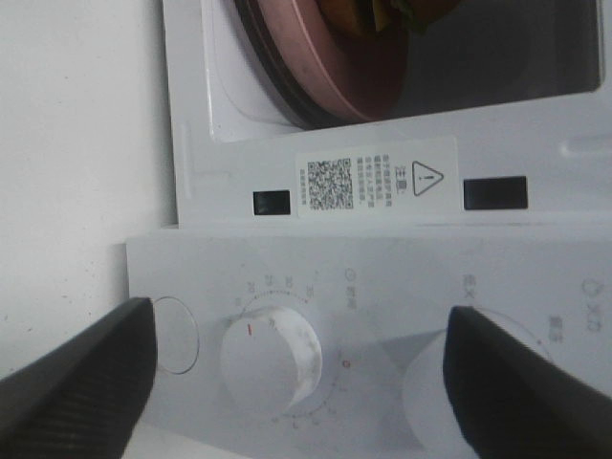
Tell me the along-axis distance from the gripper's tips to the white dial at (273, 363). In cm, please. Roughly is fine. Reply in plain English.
Moving straight along its axis, the tool tip reaches the level of the white dial at (273, 363) after 4 centimeters.
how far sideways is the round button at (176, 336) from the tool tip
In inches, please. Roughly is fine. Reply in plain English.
The horizontal offset in the image from the tool tip to the round button at (176, 336) is 2 inches to the left.
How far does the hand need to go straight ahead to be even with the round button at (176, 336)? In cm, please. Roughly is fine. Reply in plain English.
Depth-wise, along the approach, the round button at (176, 336) lies in front of the fingers by 9 centimeters.
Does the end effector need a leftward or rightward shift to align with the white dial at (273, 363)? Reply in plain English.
In this image, the white dial at (273, 363) sits on the gripper's left.
